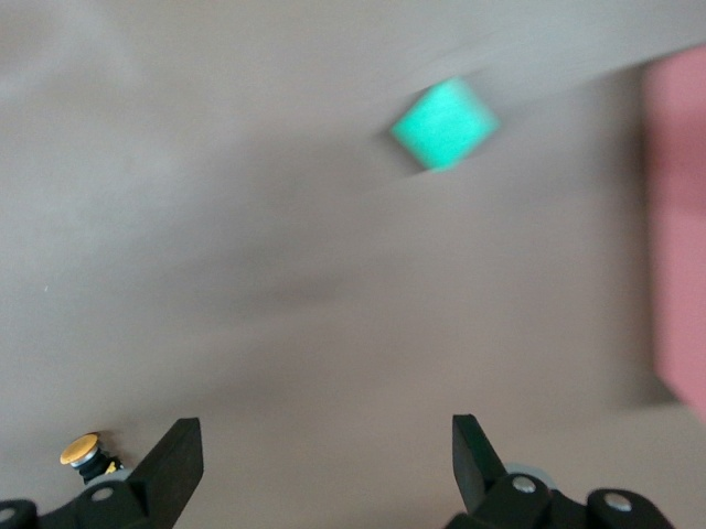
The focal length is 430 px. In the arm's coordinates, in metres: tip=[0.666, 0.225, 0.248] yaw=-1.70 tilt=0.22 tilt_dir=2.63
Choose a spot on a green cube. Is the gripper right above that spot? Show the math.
Green cube: at (447, 123)
Going straight down, the gripper lands at: (363, 246)
Error right in the image ~ 0.064 m
Error up in the image ~ 0.108 m
Image right, in the arm's axes = (cos(yaw), sin(yaw)) = (cos(-1.70), sin(-1.70)) = (-0.129, -0.992)
Image up, in the arm's axes = (-sin(yaw), cos(yaw)) = (0.992, -0.129)
Move = error right * image right + error up * image up = 0.064 * (-0.129, -0.992) + 0.108 * (0.992, -0.129) = (0.099, -0.077) m
New position = tip + move = (0.666, 0.225) + (0.099, -0.077) = (0.765, 0.148) m
Distance to move = sqrt(0.099**2 + (-0.077)**2) = 0.125 m
Lined up (within 0.02 m)? 0.125 >= 0.02, so no
